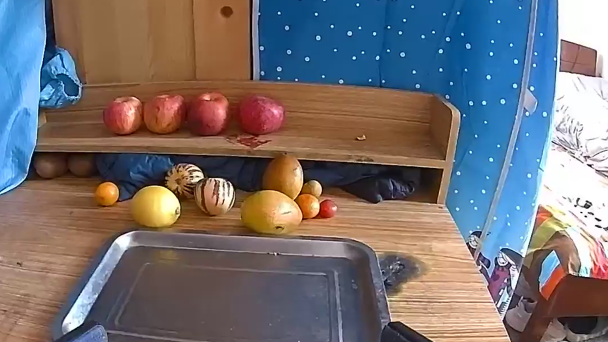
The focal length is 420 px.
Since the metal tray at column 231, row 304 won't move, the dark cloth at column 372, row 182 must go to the left in the image to meet it.
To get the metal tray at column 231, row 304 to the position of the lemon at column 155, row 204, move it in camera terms 3.7 inches left, 4.0 inches up and 3.7 inches forward.
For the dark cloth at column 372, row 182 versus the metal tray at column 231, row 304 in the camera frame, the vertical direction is up.
